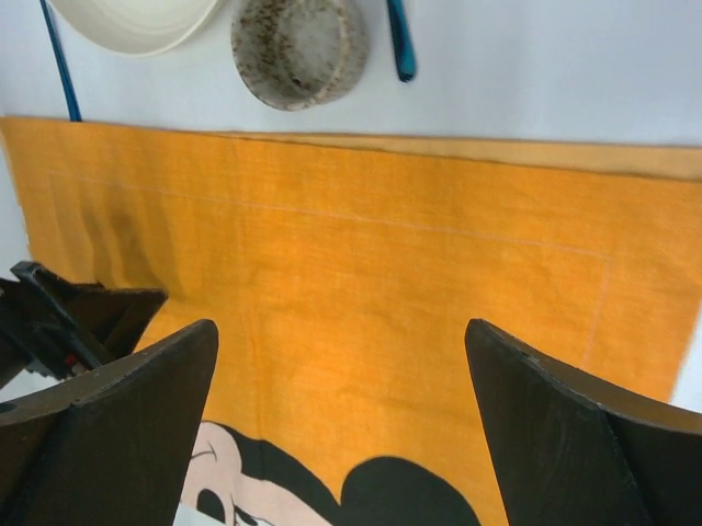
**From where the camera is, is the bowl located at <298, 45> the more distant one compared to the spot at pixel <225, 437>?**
no

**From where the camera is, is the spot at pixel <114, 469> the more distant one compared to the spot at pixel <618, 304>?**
no

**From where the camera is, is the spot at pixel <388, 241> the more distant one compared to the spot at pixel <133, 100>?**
no

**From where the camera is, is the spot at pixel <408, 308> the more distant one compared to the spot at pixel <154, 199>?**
no

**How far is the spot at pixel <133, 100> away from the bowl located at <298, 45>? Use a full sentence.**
Measured in 3D, the distance from the spot at pixel <133, 100> to the bowl located at <298, 45> is 15.0 cm.

